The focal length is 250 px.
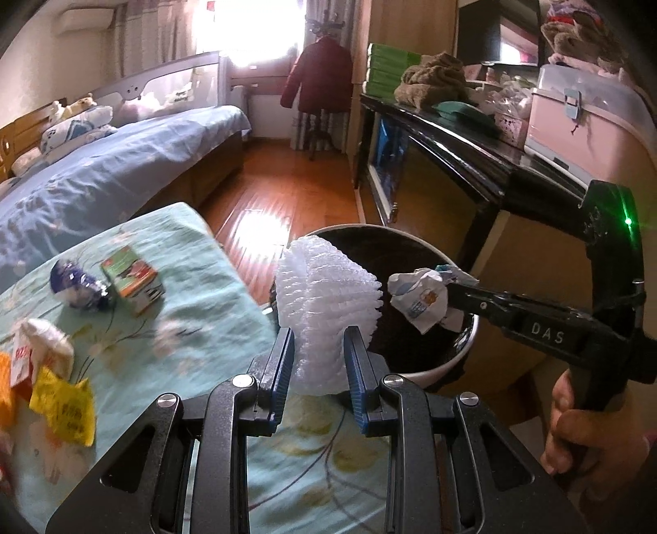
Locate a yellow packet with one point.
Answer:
(66, 406)

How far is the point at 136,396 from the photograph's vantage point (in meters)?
0.152

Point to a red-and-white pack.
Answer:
[20, 362]

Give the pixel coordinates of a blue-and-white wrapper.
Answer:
[76, 283]

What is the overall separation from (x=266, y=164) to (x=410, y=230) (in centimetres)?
168.3

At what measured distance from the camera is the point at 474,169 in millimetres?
260

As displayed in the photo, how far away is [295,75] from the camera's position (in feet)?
5.057

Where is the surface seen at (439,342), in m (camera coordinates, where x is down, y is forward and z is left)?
(0.077, 0.241, -0.132)

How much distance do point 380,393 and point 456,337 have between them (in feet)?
0.605

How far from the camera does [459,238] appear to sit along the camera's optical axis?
1.062 feet

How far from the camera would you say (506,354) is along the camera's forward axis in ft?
1.598

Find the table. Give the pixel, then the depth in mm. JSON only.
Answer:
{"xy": [213, 279], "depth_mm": 258}

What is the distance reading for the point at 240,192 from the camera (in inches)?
58.57

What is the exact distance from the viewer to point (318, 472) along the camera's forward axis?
5.16 inches

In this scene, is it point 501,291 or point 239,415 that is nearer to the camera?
point 239,415

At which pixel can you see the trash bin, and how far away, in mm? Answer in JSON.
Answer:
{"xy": [443, 366], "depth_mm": 164}

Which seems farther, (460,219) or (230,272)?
(460,219)

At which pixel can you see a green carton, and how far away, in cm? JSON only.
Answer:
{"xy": [131, 279], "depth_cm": 20.6}

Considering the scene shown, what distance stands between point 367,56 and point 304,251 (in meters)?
1.620

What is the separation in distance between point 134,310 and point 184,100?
1.950 meters

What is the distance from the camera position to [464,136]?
0.277m

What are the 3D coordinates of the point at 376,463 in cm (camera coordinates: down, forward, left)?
(13.7, 13.8, -4.2)
